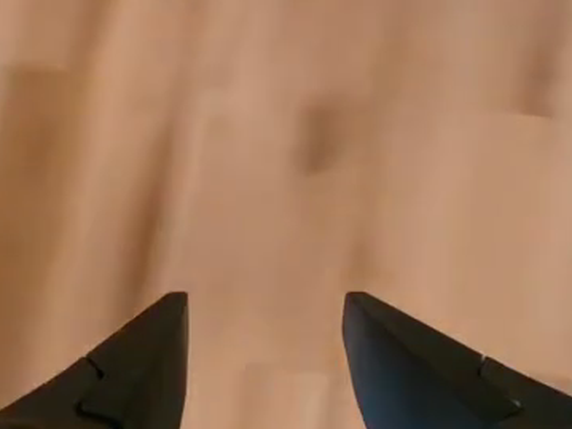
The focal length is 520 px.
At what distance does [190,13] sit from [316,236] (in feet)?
0.412

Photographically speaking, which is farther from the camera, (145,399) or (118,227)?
(118,227)

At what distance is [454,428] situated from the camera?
0.068m

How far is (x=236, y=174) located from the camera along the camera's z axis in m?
0.253

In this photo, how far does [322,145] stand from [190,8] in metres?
0.093

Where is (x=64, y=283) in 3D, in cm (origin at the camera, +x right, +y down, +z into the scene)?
(-10.5, 3.2, 23.4)

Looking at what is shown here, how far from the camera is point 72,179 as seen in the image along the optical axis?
236 mm

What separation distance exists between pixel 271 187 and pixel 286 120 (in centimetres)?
3.4

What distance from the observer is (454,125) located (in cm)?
27.6

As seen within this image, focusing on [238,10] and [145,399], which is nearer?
[145,399]

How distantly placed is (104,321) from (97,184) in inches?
2.59

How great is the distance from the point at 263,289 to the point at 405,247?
0.248 ft

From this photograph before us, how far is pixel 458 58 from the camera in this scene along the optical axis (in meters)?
0.276

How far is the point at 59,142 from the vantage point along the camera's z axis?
235 mm

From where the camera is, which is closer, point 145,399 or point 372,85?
point 145,399

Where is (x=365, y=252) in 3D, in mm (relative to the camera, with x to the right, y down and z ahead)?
(39, 19, 266)

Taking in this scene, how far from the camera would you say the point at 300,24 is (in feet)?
0.856

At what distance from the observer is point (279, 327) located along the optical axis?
0.256 meters

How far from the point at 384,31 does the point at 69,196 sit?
177 millimetres

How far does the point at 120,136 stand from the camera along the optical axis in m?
0.242

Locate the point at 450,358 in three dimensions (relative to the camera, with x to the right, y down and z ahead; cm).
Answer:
(2.4, 2.1, 7.8)
